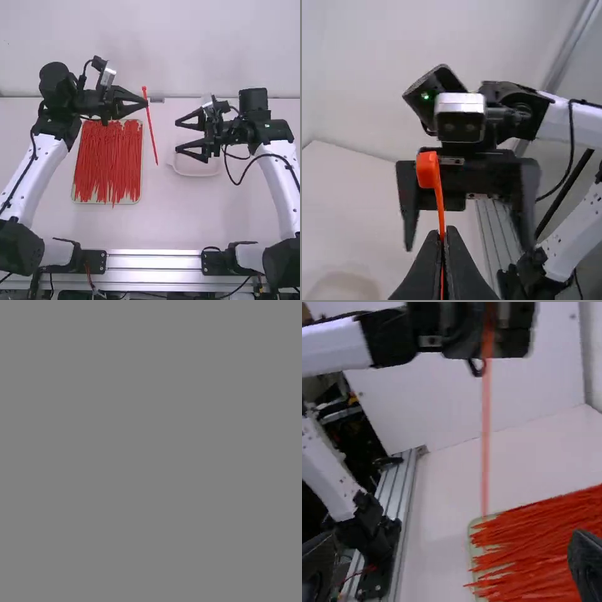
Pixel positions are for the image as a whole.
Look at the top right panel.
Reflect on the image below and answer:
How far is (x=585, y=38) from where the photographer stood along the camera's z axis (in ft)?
2.633

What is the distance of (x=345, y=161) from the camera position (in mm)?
885

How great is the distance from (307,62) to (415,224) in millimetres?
771

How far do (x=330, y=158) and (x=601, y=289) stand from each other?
154.1cm

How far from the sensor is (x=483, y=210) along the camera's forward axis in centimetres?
85.3

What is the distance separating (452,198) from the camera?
0.855 ft

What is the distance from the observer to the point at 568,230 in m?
0.448

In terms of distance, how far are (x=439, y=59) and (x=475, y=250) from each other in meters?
0.629

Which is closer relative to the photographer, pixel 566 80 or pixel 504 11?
pixel 504 11

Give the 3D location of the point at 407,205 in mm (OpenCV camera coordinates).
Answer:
(-37, 47, 204)

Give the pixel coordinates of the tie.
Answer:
(437, 194)

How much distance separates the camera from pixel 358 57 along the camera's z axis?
83.3cm

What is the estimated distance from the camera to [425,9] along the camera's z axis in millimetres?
778

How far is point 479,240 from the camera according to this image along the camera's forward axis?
2.475ft

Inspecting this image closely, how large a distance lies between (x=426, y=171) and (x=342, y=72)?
0.902 m

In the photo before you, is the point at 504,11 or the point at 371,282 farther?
the point at 504,11

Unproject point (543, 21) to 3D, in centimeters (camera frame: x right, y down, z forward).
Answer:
(29.5, -41.5, 79.8)

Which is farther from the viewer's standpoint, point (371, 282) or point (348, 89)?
point (348, 89)
